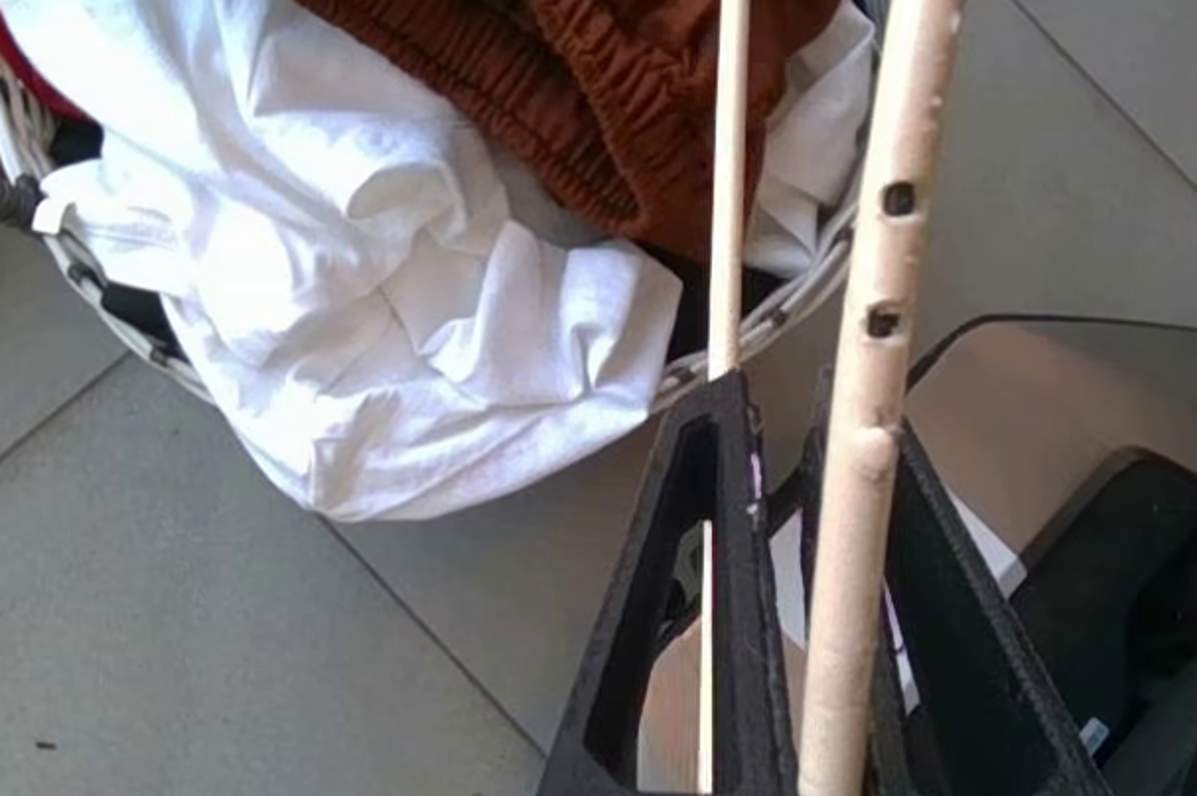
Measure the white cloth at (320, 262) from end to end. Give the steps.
Real size ≈ 24.6 cm
Edges: (6, 21), (576, 458)
Size in pixels = √((576 − 6)² + (458 − 21)²) = 718 px
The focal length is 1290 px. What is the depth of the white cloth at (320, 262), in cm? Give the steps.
Distance from the camera = focal length × real size ÷ size in pixels = 1290 × 24.6 ÷ 718 = 44.2 cm
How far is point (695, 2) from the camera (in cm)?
43.5
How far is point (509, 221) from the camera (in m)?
0.46
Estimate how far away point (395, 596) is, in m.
0.79
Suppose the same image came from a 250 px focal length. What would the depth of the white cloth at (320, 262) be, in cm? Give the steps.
Distance from the camera = focal length × real size ÷ size in pixels = 250 × 24.6 ÷ 718 = 8.6 cm
